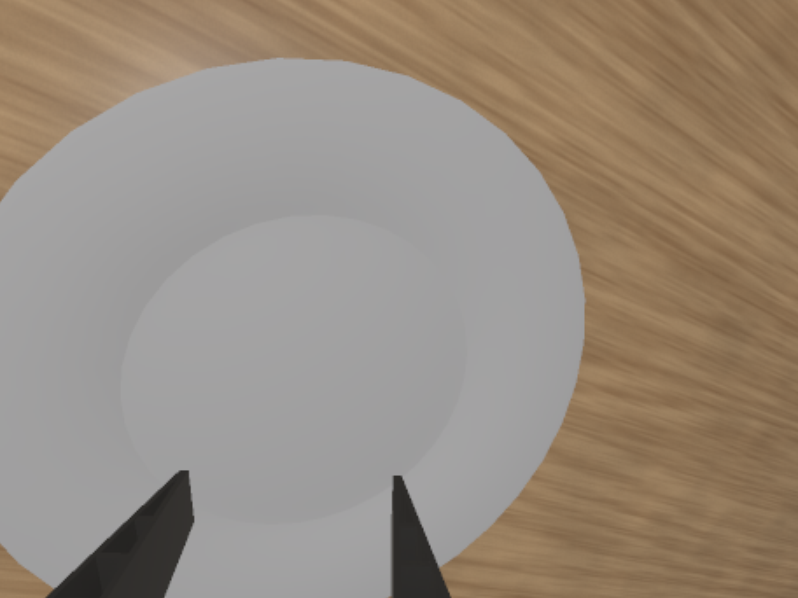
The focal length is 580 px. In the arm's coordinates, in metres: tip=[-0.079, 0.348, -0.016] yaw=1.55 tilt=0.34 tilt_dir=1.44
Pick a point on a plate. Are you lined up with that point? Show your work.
Plate: at (263, 336)
Where the gripper would land: (258, 374)
Error right in the image ≈ 0.003 m
Error up in the image ≈ 0.017 m
Image right, in the arm's axes = (cos(yaw), sin(yaw)) = (cos(1.55), sin(1.55)) = (0.021, 1.000)
Image up, in the arm's axes = (-sin(yaw), cos(yaw)) = (-1.000, 0.021)
Move = error right × image right + error up × image up = 0.003 × (0.021, 1.000) + 0.017 × (-1.000, 0.021) = (-0.017, 0.003) m
New position = tip + move = (-0.079, 0.348) + (-0.017, 0.003) = (-0.096, 0.351) m
Distance to move = √((-0.017)² + 0.003²) = 0.017 m
Lined up (within 0.02 m)? 0.017 < 0.02, so yes
